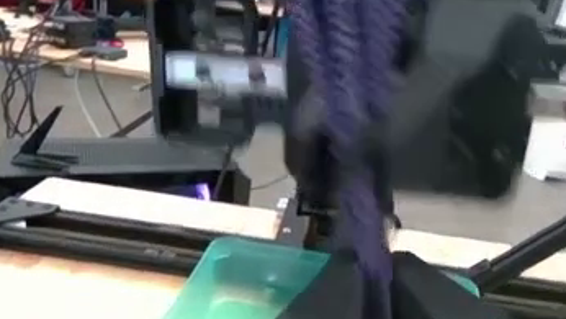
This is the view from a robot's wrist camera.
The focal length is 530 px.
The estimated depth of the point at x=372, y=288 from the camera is 9.7 centimetres.
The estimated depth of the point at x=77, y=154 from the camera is 127.6 centimetres.
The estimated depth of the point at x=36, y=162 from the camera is 121.0 centimetres.
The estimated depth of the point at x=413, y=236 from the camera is 69.2 centimetres.
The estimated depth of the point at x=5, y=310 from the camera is 49.3 centimetres.
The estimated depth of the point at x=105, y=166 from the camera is 122.3 centimetres.
